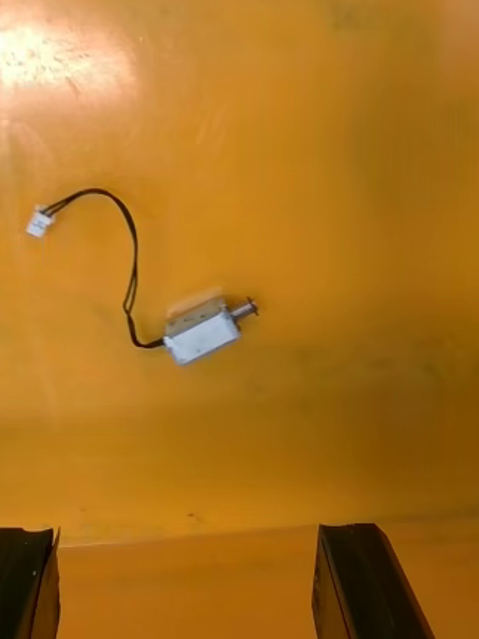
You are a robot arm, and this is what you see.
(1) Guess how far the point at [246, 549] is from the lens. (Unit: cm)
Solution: 21.3
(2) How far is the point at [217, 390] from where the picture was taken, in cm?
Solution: 19.2
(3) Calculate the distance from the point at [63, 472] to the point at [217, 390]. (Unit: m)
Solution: 0.061
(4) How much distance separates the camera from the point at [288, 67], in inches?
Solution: 6.1
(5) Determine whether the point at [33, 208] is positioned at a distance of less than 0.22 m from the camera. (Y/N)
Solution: Y.
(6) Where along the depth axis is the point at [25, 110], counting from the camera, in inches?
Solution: 6.0
